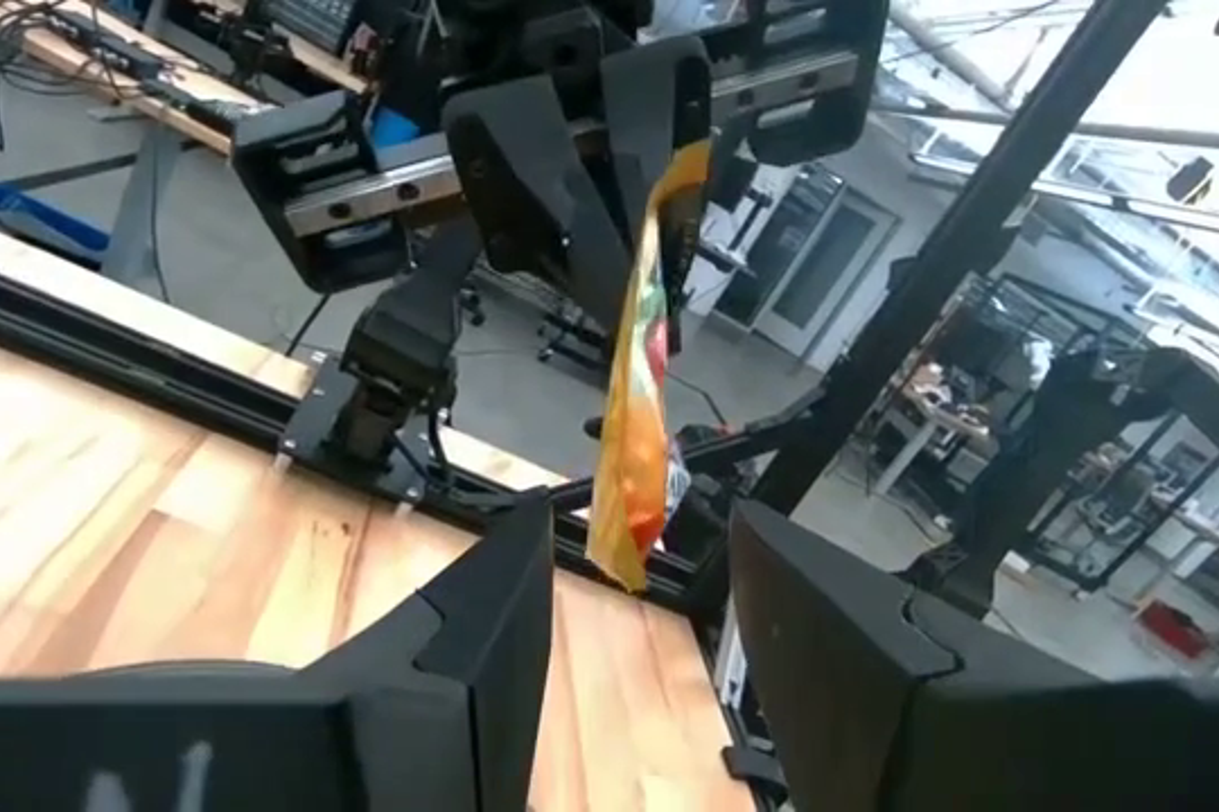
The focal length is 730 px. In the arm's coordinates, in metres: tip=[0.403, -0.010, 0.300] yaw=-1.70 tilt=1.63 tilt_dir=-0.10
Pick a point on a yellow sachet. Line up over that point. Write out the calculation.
Yellow sachet: at (637, 386)
Where the gripper would land: (646, 539)
Offset right in the picture ≈ -0.011 m
Offset up in the picture ≈ 0.008 m
Picture right, in the arm's axes = (cos(yaw), sin(yaw)) = (cos(-1.70), sin(-1.70)) = (-0.129, -0.992)
Picture up, in the arm's axes = (-sin(yaw), cos(yaw)) = (0.992, -0.129)
Move = offset right × picture right + offset up × picture up = -0.011 × (-0.129, -0.992) + 0.008 × (0.992, -0.129) = (0.009, 0.010) m
Target = tip + move = (0.403, -0.010) + (0.009, 0.010) = (0.412, 0.000) m
Distance to move = √(0.009² + 0.010²) = 0.013 m
Lined up to begin with (within 0.02 m)? 0.013 < 0.02, so yes
